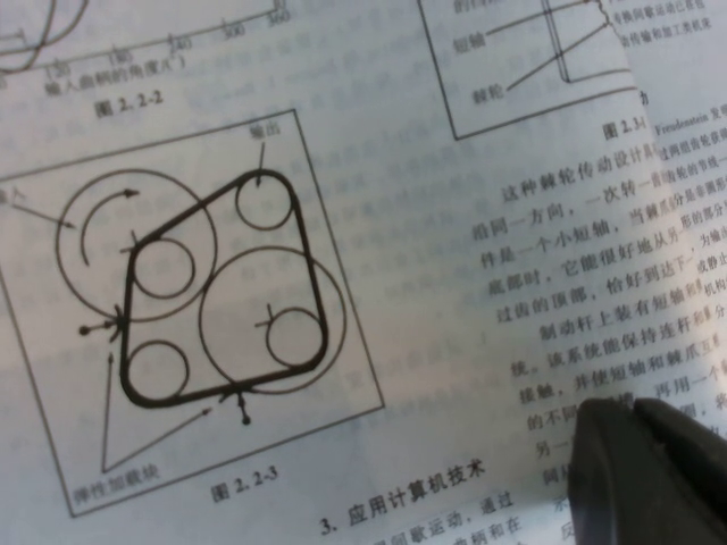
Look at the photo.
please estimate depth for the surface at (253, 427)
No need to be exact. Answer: approximately 10 cm
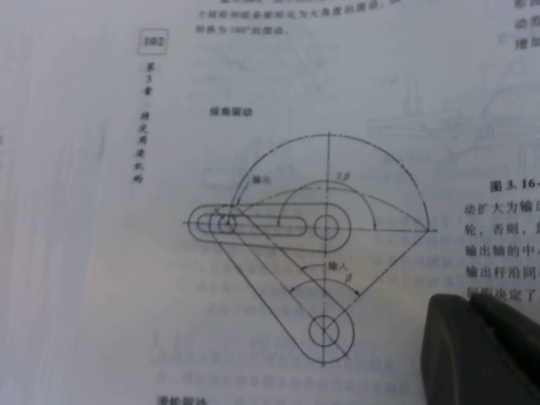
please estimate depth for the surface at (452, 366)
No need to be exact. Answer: approximately 9 cm
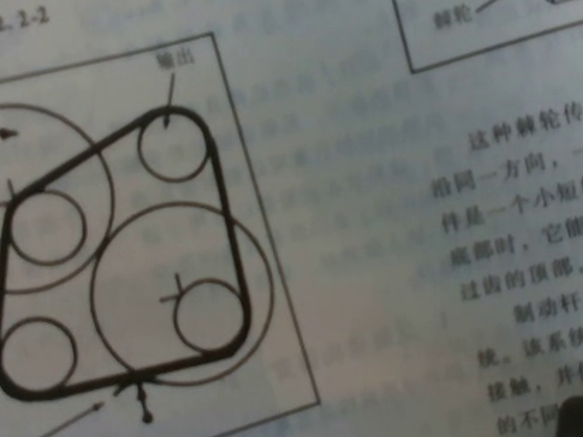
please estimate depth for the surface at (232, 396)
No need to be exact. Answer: approximately 11 cm
